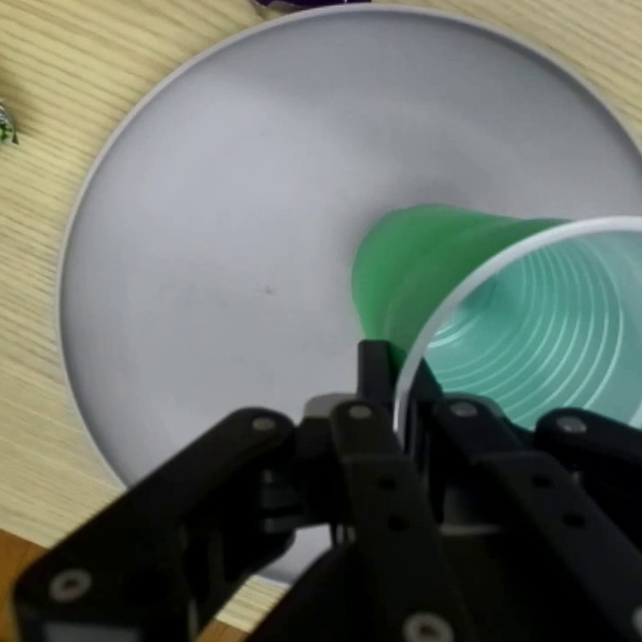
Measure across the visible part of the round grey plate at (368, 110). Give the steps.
Physical size ≈ 23.7 cm
Opposite edges: (61, 341), (559, 66)
Apparent size = √((559 - 61)² + (341 - 66)²) = 569 px
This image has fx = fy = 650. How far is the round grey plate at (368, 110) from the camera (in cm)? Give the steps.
Distance = focal length × physical size / apparent size = 650 × 23.7 / 569 = 27.1 cm
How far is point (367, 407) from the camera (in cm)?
13.3
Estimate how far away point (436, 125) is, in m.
0.260
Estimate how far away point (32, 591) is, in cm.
8.5
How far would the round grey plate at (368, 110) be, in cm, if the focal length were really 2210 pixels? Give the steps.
Distance = focal length × physical size / apparent size = 2210 × 23.7 / 569 = 92.1 cm
